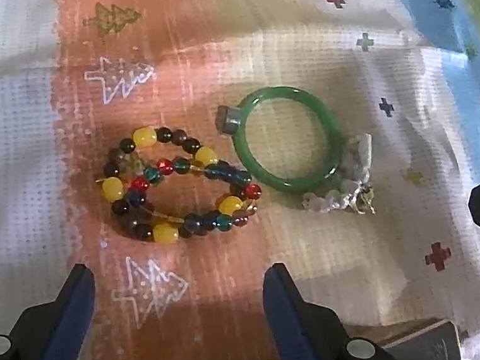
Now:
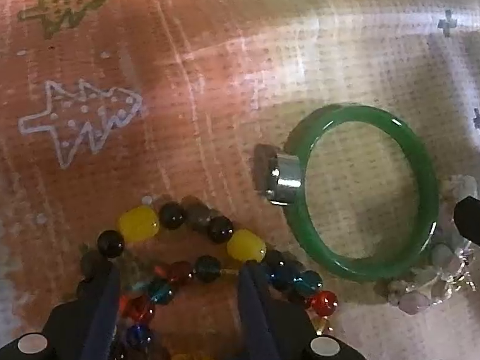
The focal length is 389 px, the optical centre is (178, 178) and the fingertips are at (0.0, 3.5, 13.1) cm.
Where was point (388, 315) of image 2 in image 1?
[304, 217]
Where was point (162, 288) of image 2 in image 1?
[154, 174]
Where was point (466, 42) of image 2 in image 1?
[380, 55]
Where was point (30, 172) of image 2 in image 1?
[86, 103]
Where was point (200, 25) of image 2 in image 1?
[190, 35]
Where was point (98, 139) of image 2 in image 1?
[127, 89]
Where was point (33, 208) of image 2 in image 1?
[84, 125]
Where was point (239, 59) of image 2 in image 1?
[210, 53]
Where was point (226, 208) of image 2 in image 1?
[197, 136]
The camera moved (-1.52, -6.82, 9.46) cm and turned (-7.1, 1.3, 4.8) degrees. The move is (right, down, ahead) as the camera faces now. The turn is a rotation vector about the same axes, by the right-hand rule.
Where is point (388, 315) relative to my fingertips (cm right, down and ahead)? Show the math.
Same point in image 1: (304, 217)
Lens distortion: too large to triangulate
Depth by eye ≈ 13.7 cm
Right of the camera ≈ 8.7 cm
Down from the camera ≈ 5.7 cm
Offset = (right, down, depth) - fingertips = (8.7, 5.7, 13.7) - (0.0, 3.5, 13.1) = (8.7, 2.2, 0.6) cm
Between the fingers? no
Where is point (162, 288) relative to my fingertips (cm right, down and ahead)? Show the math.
Same point in image 1: (154, 174)
Lens distortion: small
With the camera's turn undone = (154, 174) rotated by (7.1, -1.3, -4.8) degrees = (143, 128)
Disparity in y = 128 - 288 = -160 px
Pixels from centre = 128 - 178 = -50 px
Depth = (focal length × move down - pixels from centre × move ahead) / disparity = (389 × (-6.82) - (-50) × 9.46) / (-160) = (-2652.98 - (-473)) / (-160) = -2179.98 / (-160) = 13.6 cm
Right of the camera ≈ -0.6 cm
Down from the camera ≈ 4.0 cm
Offset = (right, down, depth) - fingertips = (-0.6, 4.0, 13.6) - (0.0, 3.5, 13.1) = (-0.6, 0.5, 0.5) cm
Between the fingers? yes
